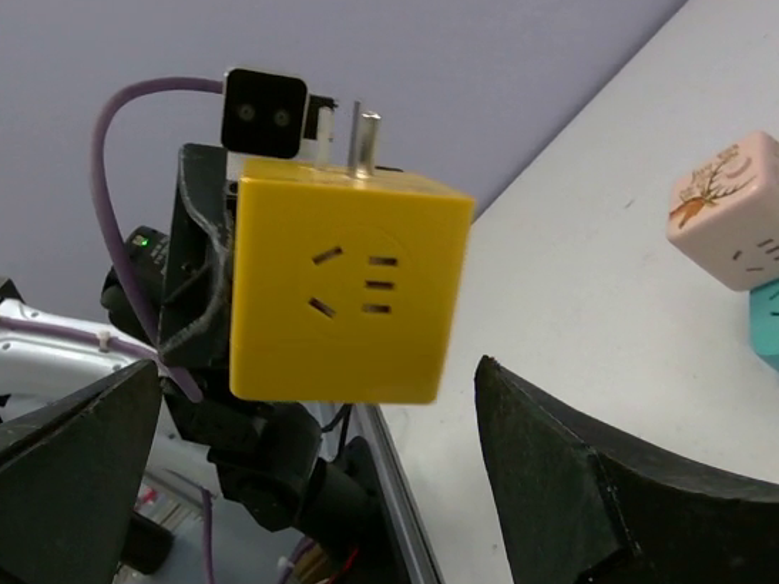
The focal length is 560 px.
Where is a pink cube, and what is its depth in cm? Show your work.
Pixel: (724, 212)
Edge pixels: (723, 151), (723, 282)
Apparent size = 282 - 151 = 131 px
Physical size ~ 7.3 cm
Distance from the camera = focal length * physical size / apparent size = 560 * 7.3 / 131 = 31.2 cm
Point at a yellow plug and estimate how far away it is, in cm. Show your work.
Pixel: (349, 262)
Edge pixels: (234, 276), (454, 298)
Apparent size = sqrt((454 - 234)**2 + (298 - 276)**2) = 221 px
Physical size ~ 5.6 cm
Distance from the camera = focal length * physical size / apparent size = 560 * 5.6 / 221 = 14.2 cm
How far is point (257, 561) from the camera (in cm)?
59.8
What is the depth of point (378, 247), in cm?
13.9
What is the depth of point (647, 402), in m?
0.358
